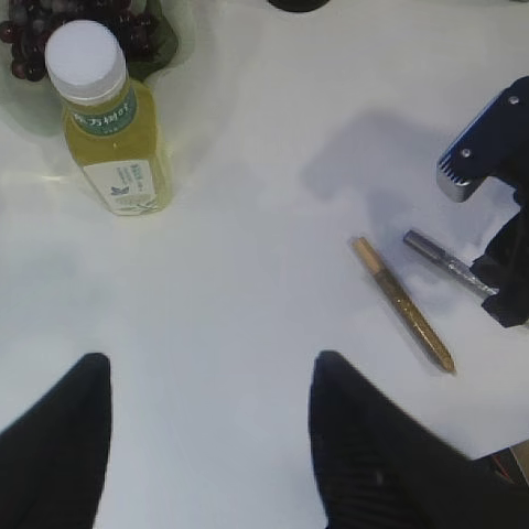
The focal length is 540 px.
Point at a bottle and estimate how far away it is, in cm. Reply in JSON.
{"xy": [110, 129], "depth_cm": 32.5}
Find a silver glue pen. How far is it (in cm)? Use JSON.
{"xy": [449, 263], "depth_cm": 45.0}
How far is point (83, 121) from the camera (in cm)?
31.7
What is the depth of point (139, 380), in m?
0.442
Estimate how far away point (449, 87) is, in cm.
49.3
